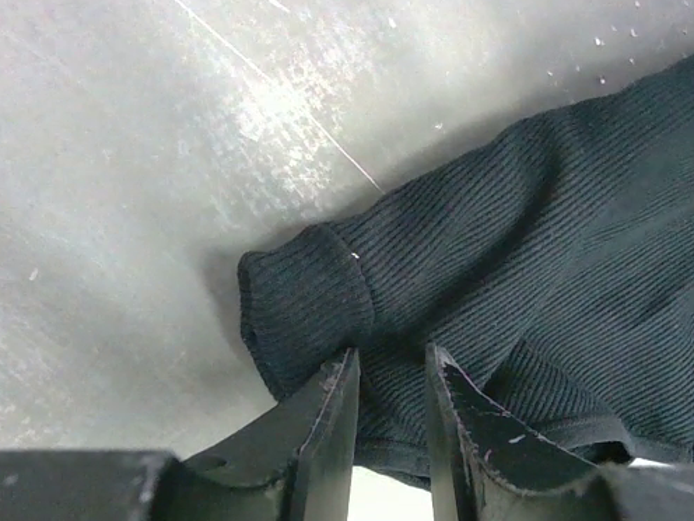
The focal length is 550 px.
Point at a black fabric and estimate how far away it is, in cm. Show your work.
Location: (605, 262)
Opposite edges: (503, 132), (625, 448)
Size in the image = √((625 - 503)² + (448 - 132)²) = 339 px
Real size ≈ 10.9 cm
Distance from the camera = focal length × real size / size in the image = 550 × 10.9 / 339 = 17.7 cm
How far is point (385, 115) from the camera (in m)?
0.146
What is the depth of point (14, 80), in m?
0.109
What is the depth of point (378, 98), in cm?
14.4
